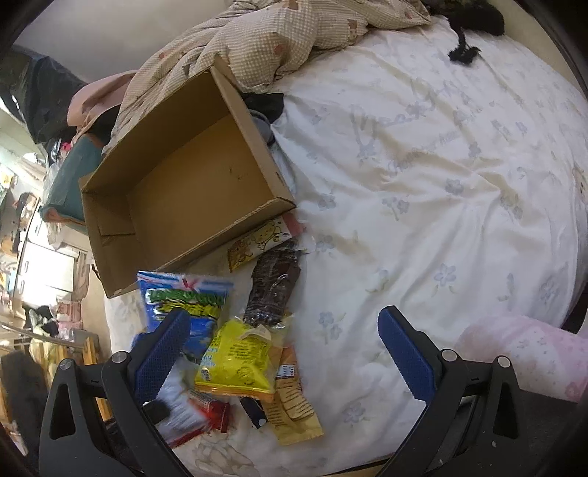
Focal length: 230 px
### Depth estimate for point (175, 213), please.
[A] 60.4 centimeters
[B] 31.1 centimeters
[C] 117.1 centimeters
[B]

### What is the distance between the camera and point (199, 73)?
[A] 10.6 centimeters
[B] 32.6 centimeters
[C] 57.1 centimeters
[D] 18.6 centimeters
[D]

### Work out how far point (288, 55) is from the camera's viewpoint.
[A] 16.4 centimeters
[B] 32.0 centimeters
[B]

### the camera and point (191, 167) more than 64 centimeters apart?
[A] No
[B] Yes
[A]

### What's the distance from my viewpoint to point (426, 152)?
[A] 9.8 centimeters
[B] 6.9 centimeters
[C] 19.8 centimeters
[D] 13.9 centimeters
[C]

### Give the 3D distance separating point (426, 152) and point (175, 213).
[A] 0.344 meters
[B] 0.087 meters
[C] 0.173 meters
[A]

